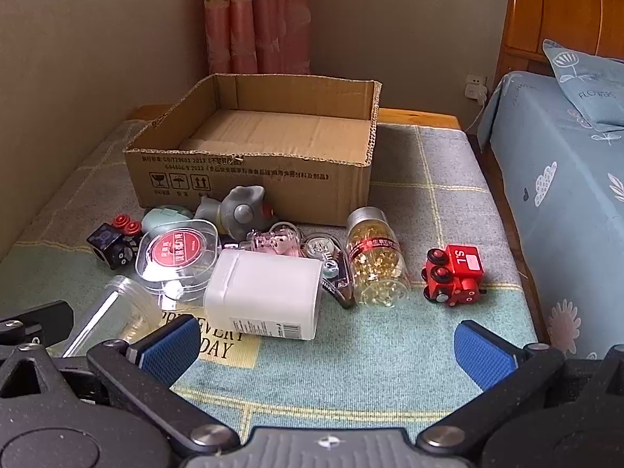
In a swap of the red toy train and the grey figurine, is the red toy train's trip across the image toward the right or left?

left

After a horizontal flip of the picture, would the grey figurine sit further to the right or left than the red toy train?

right

